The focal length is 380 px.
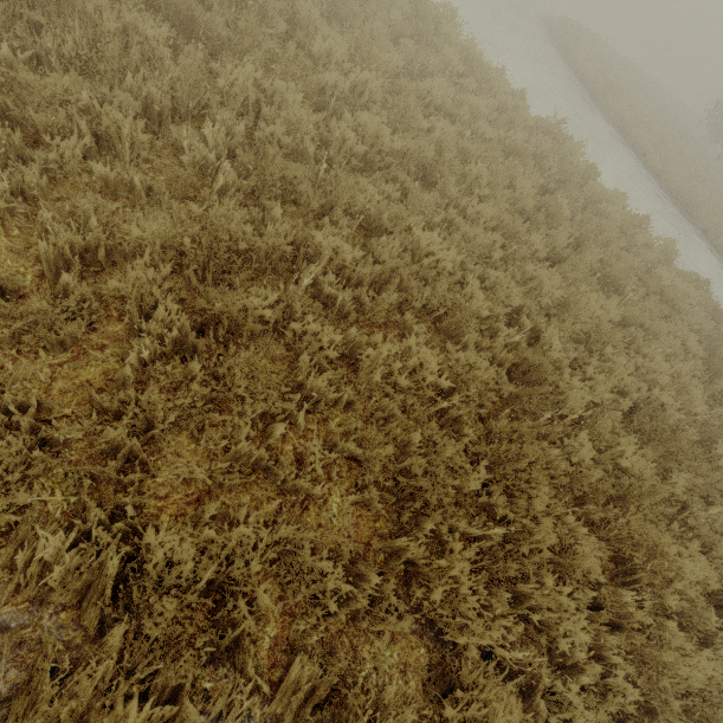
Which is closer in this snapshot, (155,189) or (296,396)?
(296,396)

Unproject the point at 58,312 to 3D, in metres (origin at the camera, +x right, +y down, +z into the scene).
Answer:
(-2.20, -0.35, 2.79)

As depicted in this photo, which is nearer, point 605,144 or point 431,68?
point 431,68

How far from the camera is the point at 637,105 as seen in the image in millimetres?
20635

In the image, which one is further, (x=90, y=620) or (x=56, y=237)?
(x=56, y=237)

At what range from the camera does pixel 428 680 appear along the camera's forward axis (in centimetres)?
288

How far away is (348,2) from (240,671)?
31.0ft

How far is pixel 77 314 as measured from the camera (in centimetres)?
290

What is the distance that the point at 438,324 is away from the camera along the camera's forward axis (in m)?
4.69

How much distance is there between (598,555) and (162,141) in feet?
21.0

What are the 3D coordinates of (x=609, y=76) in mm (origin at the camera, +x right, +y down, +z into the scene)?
(13441, -15405, 20406)

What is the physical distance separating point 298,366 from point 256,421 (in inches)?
22.6

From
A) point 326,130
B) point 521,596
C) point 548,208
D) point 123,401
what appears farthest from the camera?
point 548,208

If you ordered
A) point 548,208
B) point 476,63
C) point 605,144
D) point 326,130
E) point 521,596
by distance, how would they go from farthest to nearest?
point 605,144 → point 476,63 → point 548,208 → point 326,130 → point 521,596

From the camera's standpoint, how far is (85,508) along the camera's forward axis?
7.51 ft

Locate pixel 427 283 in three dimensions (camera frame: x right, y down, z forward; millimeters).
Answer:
(872, -1022, 4965)

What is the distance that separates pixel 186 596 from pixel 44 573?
0.74 meters

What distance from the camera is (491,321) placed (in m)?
5.28

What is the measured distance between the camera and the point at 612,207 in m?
8.84

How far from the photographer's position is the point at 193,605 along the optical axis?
196 centimetres

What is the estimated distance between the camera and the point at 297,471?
3176mm
